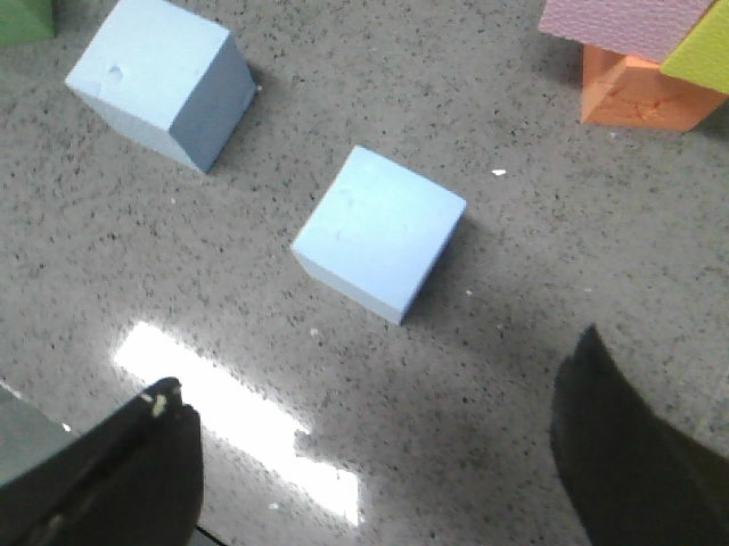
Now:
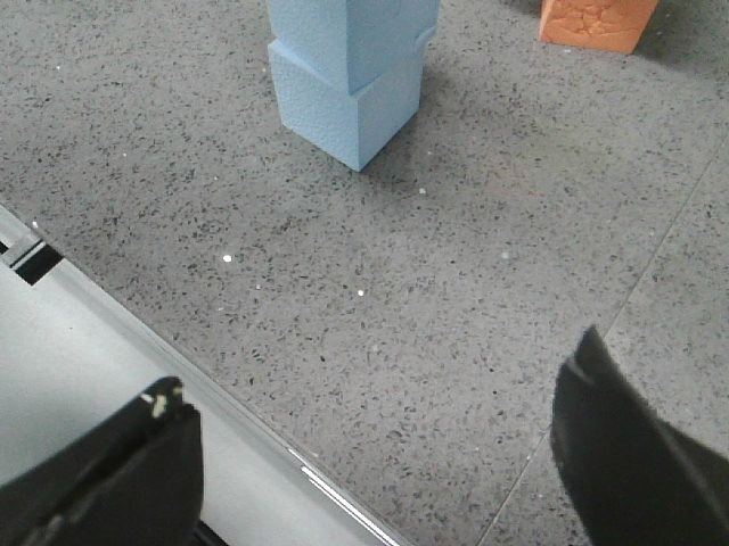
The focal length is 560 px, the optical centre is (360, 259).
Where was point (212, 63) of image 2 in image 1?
[215, 197]
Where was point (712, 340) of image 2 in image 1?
out of view
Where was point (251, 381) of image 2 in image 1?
out of view
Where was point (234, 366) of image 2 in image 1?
out of view
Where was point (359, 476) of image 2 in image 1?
out of view
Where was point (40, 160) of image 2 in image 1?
[55, 354]
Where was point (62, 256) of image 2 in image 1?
hidden
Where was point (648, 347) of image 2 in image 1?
hidden
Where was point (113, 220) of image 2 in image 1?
hidden
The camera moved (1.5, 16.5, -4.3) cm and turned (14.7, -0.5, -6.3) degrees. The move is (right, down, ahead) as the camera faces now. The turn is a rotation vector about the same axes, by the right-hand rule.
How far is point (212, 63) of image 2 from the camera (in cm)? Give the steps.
In image 1: (215, 197)
Lens distortion: small
Without the rotation = (215, 197) rotated by (-14.7, 0.5, 6.3) degrees = (220, 326)
Disparity in y = 326 − 63 = 263 px
Pixels from centre = 326 − 259 = 67 px
Depth = (focal length × move down − pixels from centre × move ahead) ÷ disparity = (560 × 16.5 − 67 × (-4.3)) ÷ 263 = (9240 − (-288.1)) ÷ 263 = 9528.1 ÷ 263 = 36.2 cm
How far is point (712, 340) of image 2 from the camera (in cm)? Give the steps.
In image 1: out of view, so can't triangulate
Depth by eye ≈ 27.7 cm
